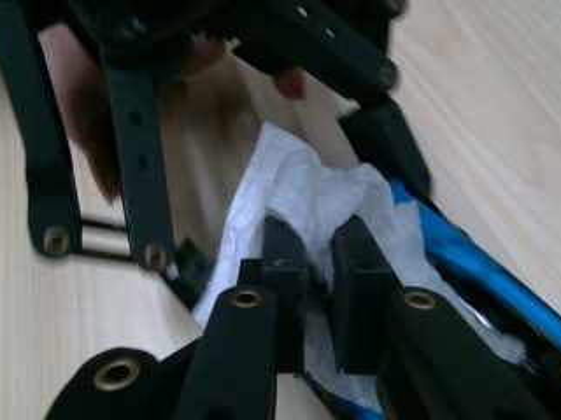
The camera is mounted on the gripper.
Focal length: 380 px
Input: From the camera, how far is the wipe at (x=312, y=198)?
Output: It's 3.3 inches away.
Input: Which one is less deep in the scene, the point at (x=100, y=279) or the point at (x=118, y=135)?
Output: The point at (x=118, y=135), I think.
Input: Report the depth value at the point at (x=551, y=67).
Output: That's 7.1 inches.
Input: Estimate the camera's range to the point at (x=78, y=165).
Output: The point at (x=78, y=165) sits about 6.6 inches away.
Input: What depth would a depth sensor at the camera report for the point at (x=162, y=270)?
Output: Around 3.9 inches.
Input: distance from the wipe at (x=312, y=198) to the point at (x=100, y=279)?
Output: Straight line: 3.9 inches.
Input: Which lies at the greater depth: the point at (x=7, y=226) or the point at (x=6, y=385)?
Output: the point at (x=7, y=226)
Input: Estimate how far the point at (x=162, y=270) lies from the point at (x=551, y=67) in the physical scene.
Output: 7.7 inches
